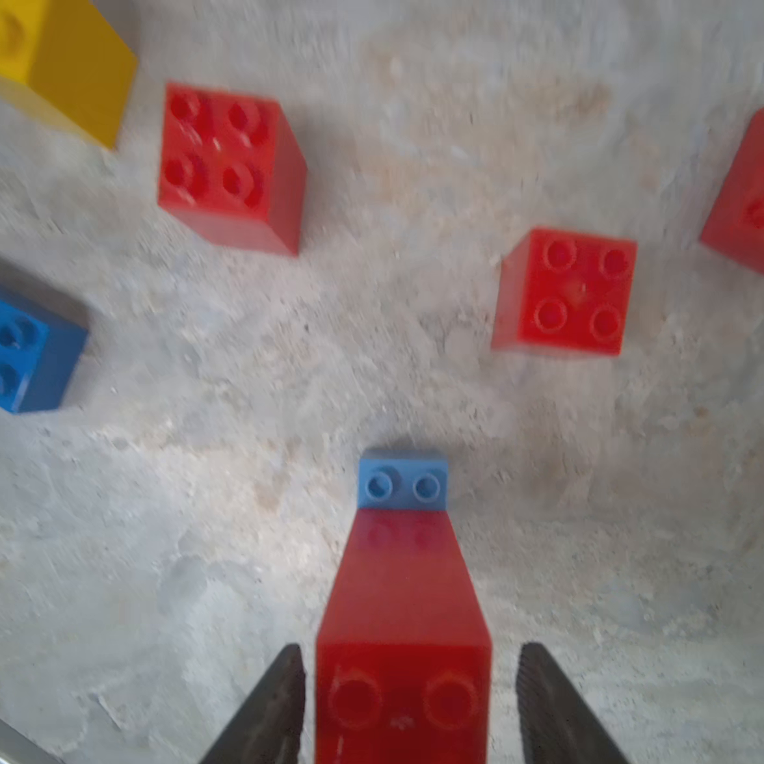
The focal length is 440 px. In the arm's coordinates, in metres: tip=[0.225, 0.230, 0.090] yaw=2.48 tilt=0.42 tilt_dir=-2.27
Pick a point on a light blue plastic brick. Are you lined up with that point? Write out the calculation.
Light blue plastic brick: at (403, 481)
Going straight down, the gripper lands at: (416, 660)
Gap right in the picture ≈ -0.003 m
Gap up in the picture ≈ 0.025 m
Picture right, in the arm's axes = (cos(yaw), sin(yaw)) = (cos(2.48), sin(2.48)) = (-0.789, 0.614)
Picture up, in the arm's axes = (-sin(yaw), cos(yaw)) = (-0.614, -0.789)
Move = gap right × picture right + gap up × picture up = -0.003 × (-0.789, 0.614) + 0.025 × (-0.614, -0.789) = (-0.013, -0.022) m
New position = tip + move = (0.225, 0.230) + (-0.013, -0.022) = (0.212, 0.208) m
Length of the move = √((-0.013)² + (-0.022)²) = 0.026 m
Lined up (within 0.02 m)? 0.026 ≥ 0.02, so no
